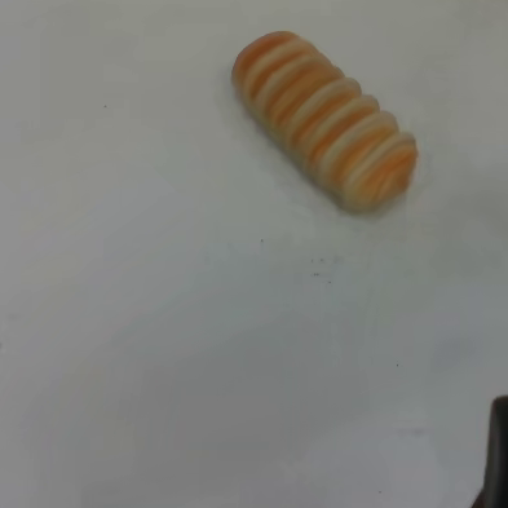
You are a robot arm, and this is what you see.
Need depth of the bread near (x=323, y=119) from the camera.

45.9 cm

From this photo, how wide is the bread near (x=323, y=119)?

5.9 cm

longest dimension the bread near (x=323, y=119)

13.0 cm

